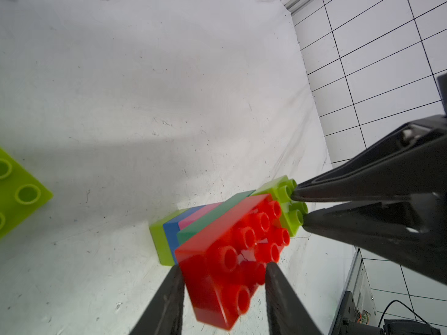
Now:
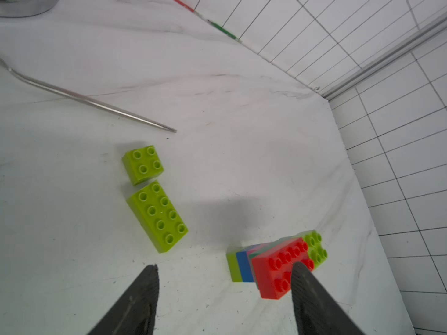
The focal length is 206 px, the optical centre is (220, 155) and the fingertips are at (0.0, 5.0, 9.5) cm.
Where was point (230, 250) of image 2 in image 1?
[155, 219]
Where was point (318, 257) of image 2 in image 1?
[298, 216]
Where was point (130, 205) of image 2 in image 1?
out of view
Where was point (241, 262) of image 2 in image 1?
[171, 239]
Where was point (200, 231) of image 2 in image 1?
[96, 189]
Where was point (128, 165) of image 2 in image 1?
out of view
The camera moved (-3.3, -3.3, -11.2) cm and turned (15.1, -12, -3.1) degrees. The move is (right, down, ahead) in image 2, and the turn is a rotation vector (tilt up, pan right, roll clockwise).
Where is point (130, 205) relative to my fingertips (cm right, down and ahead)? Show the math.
In image 1: out of view, so can't triangulate
Depth by eye ≈ 21.6 cm
Right of the camera ≈ -9.5 cm
Down from the camera ≈ 4.9 cm
From the fingertips = (right, down, depth) - fingertips = (-9.5, 4.9, 21.6) - (0.0, 5.0, 9.5) = (-9.5, -0.1, 12.1) cm
Would the fingertips close on that exact spot? no
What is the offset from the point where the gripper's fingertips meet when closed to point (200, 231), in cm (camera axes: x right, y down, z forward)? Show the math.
In image 1: (96, 189)
Lens distortion: small
Corrected for the turn = (96, 189) rotated by (-15.1, 12, 3.1) degrees = (139, 237)
Disparity in x = 139 - 200 = -61 px
Pixels from centre = 139 - 220 = -81 px
Depth = (focal length · move right - pixels from centre · move ahead) / disparity = (206 · (-3.3) - (-81) · (-11.2)) / (-61) = (-679.8 - 907.2) / (-61) = -1587 / (-61) = 26.0 cm
Right of the camera ≈ -2.6 cm
Down from the camera ≈ 9.1 cm
From the fingertips = (right, down, depth) - fingertips = (-2.6, 9.1, 26.0) - (0.0, 5.0, 9.5) = (-2.6, 4.1, 16.5) cm
Would the fingertips close on that exact spot? no
